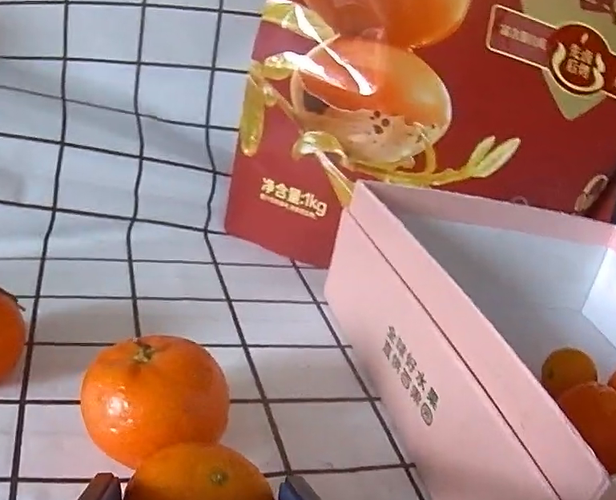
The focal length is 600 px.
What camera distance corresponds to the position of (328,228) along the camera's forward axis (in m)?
0.348

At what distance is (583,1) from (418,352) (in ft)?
0.762

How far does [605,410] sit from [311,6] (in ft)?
0.806

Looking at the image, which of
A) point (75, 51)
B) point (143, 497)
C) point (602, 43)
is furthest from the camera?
point (75, 51)

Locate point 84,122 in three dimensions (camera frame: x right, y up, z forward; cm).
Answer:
(-12.8, 7.9, 33.3)

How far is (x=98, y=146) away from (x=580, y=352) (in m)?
0.286

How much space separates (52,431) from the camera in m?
0.195

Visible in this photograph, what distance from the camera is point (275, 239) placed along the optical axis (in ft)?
1.192

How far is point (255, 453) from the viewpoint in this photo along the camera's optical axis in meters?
0.210

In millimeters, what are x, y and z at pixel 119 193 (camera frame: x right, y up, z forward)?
(-108, 35, 338)

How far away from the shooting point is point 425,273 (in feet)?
0.764

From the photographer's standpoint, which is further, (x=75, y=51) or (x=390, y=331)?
(x=75, y=51)

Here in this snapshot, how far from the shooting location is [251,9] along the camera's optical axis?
369 millimetres

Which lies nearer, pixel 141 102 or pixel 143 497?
pixel 143 497

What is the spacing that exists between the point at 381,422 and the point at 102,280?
157 mm

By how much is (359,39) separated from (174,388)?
21.7 centimetres

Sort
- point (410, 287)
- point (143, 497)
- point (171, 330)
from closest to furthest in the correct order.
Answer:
point (143, 497)
point (410, 287)
point (171, 330)

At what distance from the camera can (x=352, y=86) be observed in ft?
1.045

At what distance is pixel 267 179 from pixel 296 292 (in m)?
0.072

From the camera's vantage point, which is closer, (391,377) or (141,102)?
(391,377)

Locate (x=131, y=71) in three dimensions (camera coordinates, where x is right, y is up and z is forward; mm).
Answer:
(-109, 118, 366)

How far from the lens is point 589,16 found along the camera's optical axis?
1.000 ft

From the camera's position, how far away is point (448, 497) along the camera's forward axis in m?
0.198
